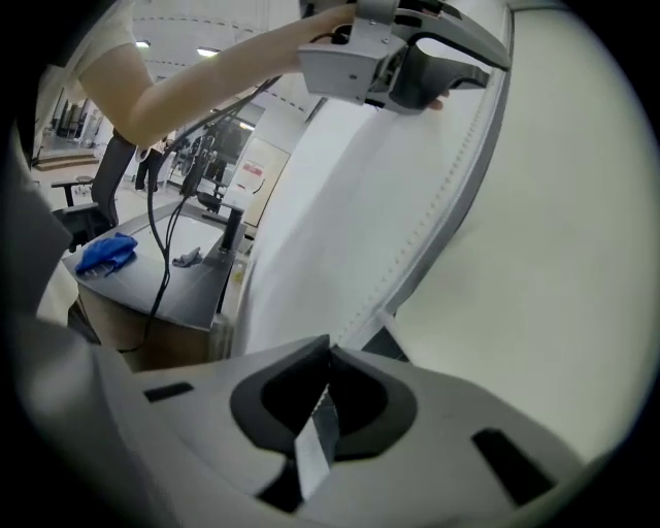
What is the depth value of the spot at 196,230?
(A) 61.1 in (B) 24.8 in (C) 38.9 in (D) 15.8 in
(B) 24.8 in
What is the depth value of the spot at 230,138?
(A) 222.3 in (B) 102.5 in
(B) 102.5 in
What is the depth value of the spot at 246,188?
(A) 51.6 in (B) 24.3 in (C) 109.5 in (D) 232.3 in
(A) 51.6 in
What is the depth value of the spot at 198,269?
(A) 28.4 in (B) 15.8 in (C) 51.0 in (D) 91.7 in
(B) 15.8 in
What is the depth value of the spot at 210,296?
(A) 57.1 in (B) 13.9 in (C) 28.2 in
(B) 13.9 in
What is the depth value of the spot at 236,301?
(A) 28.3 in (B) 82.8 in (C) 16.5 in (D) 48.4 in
(D) 48.4 in
